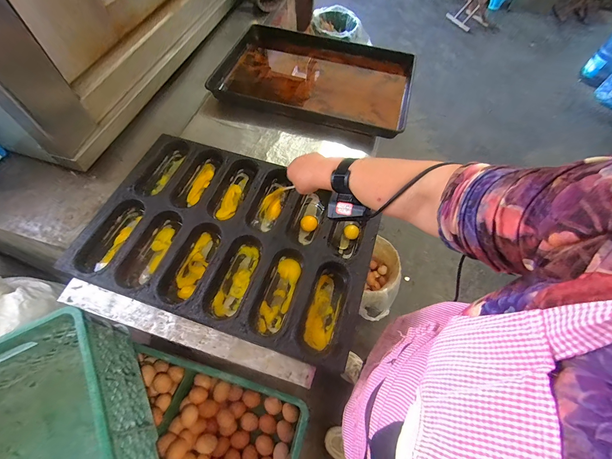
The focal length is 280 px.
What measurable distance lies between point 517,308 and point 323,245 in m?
0.396

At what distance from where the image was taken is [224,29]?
47.14 inches

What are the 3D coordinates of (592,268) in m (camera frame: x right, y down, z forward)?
(0.193, 0.026, 0.191)

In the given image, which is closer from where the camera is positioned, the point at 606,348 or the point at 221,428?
the point at 606,348

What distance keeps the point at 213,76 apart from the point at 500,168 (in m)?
0.852

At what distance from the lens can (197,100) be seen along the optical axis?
1022 mm

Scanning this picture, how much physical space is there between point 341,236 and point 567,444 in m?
0.496

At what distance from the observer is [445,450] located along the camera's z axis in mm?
221

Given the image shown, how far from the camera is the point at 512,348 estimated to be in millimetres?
215

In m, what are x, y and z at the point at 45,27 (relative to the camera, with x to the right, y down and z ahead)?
(-0.538, -0.417, 0.586)

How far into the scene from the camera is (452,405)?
0.774ft

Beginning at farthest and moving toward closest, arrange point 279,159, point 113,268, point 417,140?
point 417,140, point 279,159, point 113,268

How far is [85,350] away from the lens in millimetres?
532

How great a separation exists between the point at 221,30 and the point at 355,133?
82.3 cm

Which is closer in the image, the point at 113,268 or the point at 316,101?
the point at 113,268

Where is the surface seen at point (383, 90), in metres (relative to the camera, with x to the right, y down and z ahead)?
(0.257, -0.461, 0.939)

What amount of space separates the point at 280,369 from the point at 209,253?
28.3cm

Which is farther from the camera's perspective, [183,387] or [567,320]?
[183,387]

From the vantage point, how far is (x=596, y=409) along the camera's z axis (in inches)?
6.43

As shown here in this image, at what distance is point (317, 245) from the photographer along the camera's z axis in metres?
0.601

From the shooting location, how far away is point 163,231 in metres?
0.644

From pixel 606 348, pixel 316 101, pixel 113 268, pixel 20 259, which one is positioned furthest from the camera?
pixel 20 259

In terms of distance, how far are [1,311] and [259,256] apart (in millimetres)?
611
